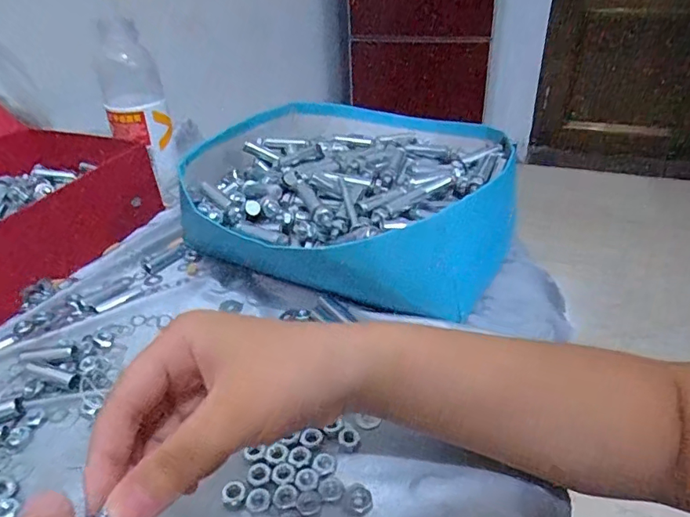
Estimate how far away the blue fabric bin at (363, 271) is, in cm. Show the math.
Edges: (179, 178), (515, 225)
Actual size ~ 32.5 cm
Apparent size = sqrt((515 - 179)**2 + (225 - 178)**2) = 339 px
Focal length ~ 500 px
Distance from the camera = focal length * actual size / apparent size = 500 * 32.5 / 339 = 47.9 cm
